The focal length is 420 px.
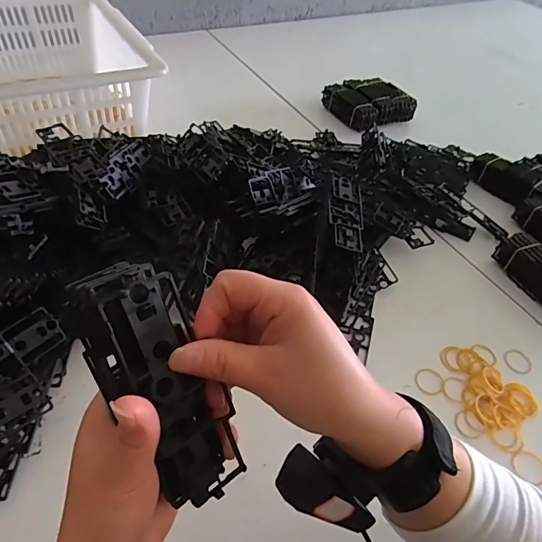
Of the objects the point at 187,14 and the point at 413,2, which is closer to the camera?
the point at 187,14

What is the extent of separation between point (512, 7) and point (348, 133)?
88.8 cm

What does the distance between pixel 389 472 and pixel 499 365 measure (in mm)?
312

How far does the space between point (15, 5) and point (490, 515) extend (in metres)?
1.011

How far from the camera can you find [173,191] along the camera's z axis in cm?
55.3

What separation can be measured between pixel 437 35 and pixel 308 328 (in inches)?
57.92

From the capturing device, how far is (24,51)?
2.666 feet

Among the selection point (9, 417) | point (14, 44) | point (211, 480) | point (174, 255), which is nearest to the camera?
point (211, 480)

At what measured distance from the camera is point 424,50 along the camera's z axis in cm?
138.8

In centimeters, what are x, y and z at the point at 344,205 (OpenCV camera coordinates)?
(9.2, -8.2, 53.0)

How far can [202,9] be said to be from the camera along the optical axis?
108.4 cm

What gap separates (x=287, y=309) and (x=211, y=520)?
0.249 metres

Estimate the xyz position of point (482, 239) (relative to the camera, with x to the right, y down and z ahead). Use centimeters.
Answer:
(31.3, -4.7, 62.3)

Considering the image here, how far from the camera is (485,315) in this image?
545mm

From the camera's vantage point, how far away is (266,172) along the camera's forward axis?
570 mm

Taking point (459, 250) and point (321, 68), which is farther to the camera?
point (321, 68)

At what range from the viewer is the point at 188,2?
1.064m

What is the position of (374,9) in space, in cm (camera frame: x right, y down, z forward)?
(33.2, -83.7, 134.9)

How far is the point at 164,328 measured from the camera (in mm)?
207

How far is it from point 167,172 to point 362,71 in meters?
1.111

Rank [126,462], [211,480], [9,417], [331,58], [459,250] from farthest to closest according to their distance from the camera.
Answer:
[331,58] > [459,250] > [9,417] > [211,480] > [126,462]

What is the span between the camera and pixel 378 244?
1.950 ft

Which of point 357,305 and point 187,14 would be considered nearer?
point 357,305
